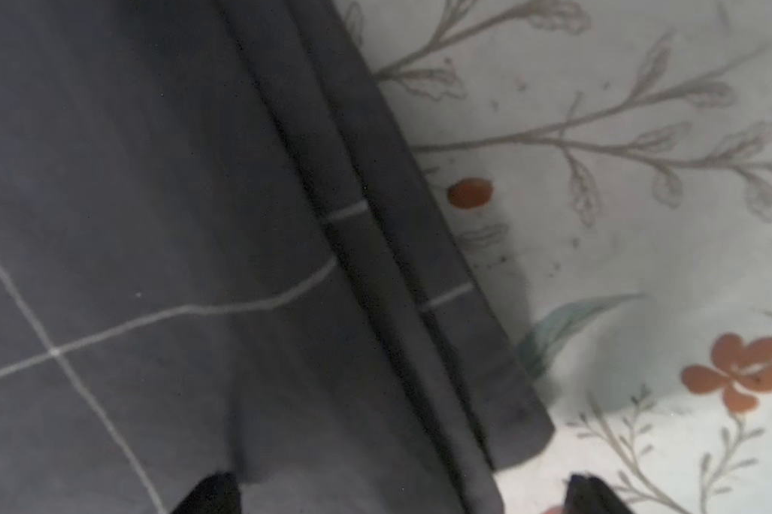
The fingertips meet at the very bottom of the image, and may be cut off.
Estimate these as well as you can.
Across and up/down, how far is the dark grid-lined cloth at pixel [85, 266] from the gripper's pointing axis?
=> 5.8 centimeters to the left, then 4.1 centimeters up
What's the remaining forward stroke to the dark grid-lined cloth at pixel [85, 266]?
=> 1.3 centimeters
